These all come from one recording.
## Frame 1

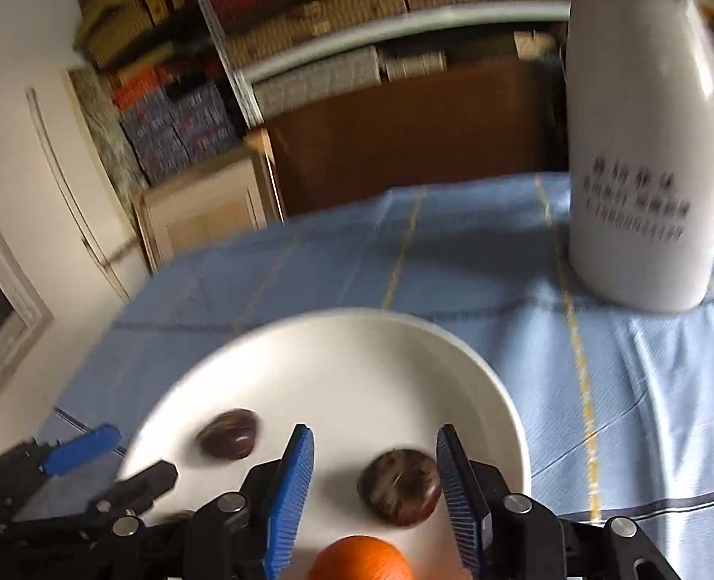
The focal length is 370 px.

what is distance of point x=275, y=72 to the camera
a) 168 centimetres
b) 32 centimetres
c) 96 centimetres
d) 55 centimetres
c
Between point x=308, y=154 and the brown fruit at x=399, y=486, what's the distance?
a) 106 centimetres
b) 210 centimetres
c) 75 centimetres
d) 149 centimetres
a
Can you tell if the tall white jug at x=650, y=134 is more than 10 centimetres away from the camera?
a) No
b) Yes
b
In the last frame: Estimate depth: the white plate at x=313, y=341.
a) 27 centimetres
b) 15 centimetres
a
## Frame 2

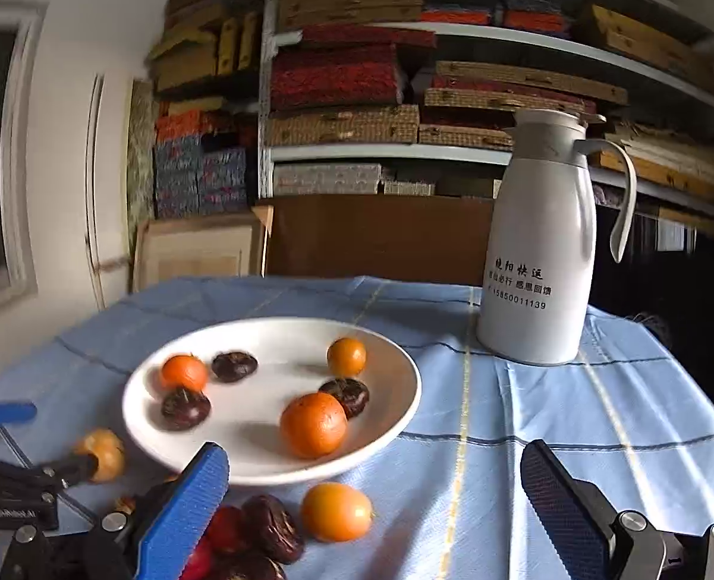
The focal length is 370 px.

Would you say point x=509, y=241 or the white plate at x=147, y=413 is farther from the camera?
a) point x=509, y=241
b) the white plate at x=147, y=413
a
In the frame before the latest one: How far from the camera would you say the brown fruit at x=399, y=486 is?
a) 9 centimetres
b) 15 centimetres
b
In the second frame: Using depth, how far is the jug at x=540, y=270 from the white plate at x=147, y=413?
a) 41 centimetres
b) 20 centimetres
a
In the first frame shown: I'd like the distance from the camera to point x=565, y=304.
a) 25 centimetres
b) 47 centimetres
a
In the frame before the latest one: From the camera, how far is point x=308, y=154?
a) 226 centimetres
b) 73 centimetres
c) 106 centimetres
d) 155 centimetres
c
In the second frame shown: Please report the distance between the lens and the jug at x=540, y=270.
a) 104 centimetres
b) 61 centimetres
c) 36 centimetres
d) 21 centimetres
c
